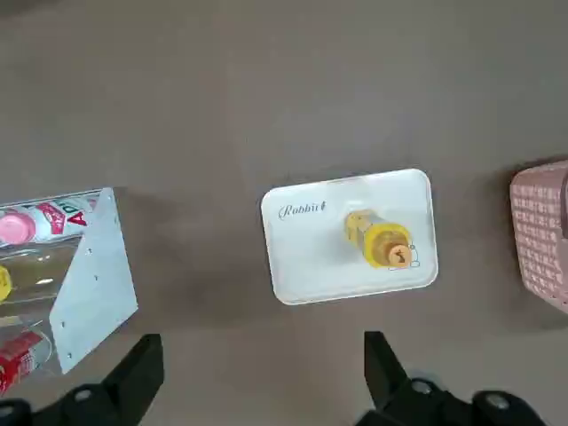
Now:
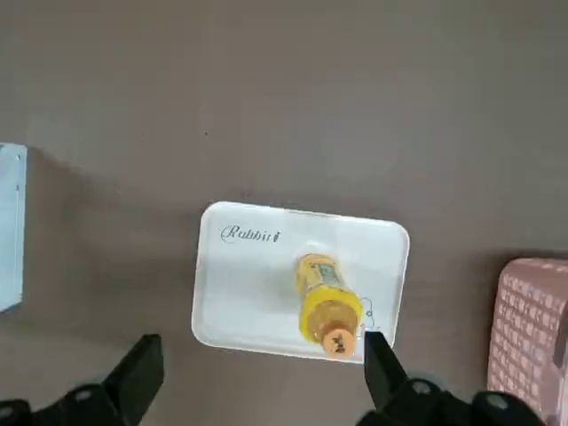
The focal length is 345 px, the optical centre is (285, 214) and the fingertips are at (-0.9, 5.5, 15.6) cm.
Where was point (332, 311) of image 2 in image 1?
[387, 238]
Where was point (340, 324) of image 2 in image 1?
[396, 243]
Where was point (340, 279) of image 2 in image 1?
[384, 219]
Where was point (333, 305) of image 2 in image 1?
[386, 234]
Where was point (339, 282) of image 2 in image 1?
[385, 220]
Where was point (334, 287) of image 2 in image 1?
[382, 223]
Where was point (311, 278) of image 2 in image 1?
[362, 225]
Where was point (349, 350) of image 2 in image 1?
[408, 260]
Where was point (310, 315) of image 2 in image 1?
[372, 248]
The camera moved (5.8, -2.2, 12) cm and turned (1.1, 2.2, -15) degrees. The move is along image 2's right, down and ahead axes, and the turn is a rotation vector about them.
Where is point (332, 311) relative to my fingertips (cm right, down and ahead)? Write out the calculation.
Same point in image 1: (387, 238)
Lens distortion: small
Without the rotation = (387, 238) rotated by (-1.1, -2.2, 15) degrees = (363, 268)
Disparity in y = 268 - 311 = -43 px
Pixels from centre = 268 - 214 = 54 px
Depth = (focal length * move down - pixels from centre * move ahead) / disparity = (345 * (-2.2) - 54 * 12) / (-43) = (-759 - 648) / (-43) = -1407 / (-43) = 32.7 cm
Right of the camera = (x - centre x) * depth / focal length = (332 - 285) * 32.7 / 345 = 4.5 cm
Down from the camera = (y - centre y) * depth / focal length = (311 - 214) * 32.7 / 345 = 9.2 cm
From the fingertips = (right, down, depth) - fingertips = (4.5, 9.2, 32.7) - (-0.9, 5.5, 15.6) = (5.4, 3.7, 17.1) cm
Between the fingers? no
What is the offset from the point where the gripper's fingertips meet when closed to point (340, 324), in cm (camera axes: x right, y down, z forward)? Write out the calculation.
Same point in image 1: (396, 243)
Lens distortion: small
Without the rotation = (396, 243) rotated by (-1.1, -2.2, 15) degrees = (370, 275)
Disparity in y = 275 - 324 = -49 px
Pixels from centre = 275 - 214 = 61 px
Depth = (focal length * move down - pixels from centre * move ahead) / disparity = (345 * (-2.2) - 61 * 12) / (-49) = (-759 - 732) / (-49) = -1491 / (-49) = 30.4 cm
Right of the camera = (x - centre x) * depth / focal length = (340 - 285) * 30.4 / 345 = 4.8 cm
Down from the camera = (y - centre y) * depth / focal length = (324 - 214) * 30.4 / 345 = 9.7 cm
From the fingertips = (right, down, depth) - fingertips = (4.8, 9.7, 30.4) - (-0.9, 5.5, 15.6) = (5.7, 4.2, 14.8) cm
Between the fingers? no
